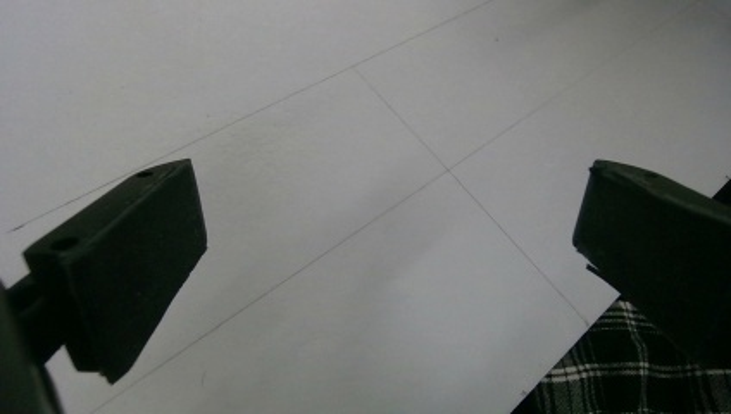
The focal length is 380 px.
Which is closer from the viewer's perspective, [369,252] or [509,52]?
[369,252]

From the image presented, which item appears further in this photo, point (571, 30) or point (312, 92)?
point (571, 30)

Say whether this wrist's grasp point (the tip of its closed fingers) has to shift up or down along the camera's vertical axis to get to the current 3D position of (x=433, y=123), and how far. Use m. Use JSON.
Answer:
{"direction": "up", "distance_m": 0.047}

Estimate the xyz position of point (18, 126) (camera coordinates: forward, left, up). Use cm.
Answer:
(19.7, 18.4, 4.3)

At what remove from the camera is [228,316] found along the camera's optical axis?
16.9 centimetres

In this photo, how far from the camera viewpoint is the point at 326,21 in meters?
0.257

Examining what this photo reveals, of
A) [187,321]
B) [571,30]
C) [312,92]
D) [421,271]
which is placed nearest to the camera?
[187,321]

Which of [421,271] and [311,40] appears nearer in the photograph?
[421,271]

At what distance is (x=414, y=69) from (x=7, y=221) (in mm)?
235

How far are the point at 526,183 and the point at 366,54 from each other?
13.2cm

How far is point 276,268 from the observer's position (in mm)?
181

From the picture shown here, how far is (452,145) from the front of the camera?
22.4cm

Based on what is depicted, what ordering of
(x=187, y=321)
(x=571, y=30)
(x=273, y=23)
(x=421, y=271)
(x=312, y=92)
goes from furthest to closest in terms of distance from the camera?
(x=571, y=30) → (x=273, y=23) → (x=312, y=92) → (x=421, y=271) → (x=187, y=321)

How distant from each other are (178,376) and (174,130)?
0.128 m

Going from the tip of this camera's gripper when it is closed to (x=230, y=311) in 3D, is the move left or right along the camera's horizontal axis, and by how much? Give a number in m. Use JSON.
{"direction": "left", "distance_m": 0.067}

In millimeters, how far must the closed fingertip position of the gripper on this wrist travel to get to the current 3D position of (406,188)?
102

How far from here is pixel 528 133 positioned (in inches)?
9.24

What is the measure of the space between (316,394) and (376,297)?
0.050m

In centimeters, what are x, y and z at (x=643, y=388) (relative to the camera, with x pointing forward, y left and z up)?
(17.7, -13.3, -8.7)

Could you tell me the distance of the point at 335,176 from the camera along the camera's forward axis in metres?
0.206

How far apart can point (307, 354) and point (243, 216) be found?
7.5 centimetres

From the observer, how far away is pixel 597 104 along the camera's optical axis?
0.252 meters

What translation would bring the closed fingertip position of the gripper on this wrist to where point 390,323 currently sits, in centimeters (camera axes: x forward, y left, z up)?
(6.9, -0.7, -5.9)

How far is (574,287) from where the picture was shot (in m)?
0.195

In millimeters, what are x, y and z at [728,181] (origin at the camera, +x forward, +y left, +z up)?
(237, -231, 16)

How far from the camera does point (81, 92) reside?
21.0 centimetres

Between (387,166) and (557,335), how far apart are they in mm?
123
